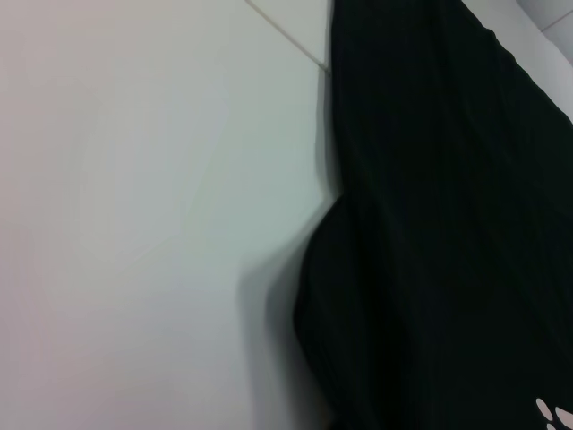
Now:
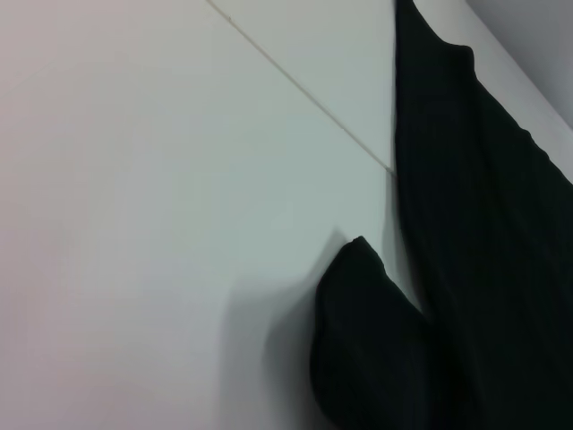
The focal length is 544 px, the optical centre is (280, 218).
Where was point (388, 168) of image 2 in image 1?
[321, 65]
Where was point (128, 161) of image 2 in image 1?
out of view
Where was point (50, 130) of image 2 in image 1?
out of view
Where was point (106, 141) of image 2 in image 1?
out of view
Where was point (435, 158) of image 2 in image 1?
[381, 55]
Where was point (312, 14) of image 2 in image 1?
out of view
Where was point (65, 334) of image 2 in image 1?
out of view
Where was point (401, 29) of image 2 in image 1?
out of view
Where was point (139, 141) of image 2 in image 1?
out of view
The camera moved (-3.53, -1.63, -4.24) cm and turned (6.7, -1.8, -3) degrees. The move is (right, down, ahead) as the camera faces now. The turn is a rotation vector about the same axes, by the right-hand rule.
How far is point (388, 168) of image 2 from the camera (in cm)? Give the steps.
In image 1: (321, 65)
Lens distortion: small
Without the rotation = (321, 65) rotated by (-6.7, 1.8, 3) degrees = (343, 134)
Parallax in x = 343 - 388 = -45 px
Pixels from centre = 343 - 280 = 63 px
Depth = (focal length · move right - pixels from centre · move ahead) / parallax = (544 · (-3.53) - 63 · (-4.24)) / (-45) = (-1920.32 - (-267.12)) / (-45) = -1653.2 / (-45) = 36.7 cm
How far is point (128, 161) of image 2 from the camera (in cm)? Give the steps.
In image 1: out of view, so can't triangulate
Depth ≈ 21.1 cm
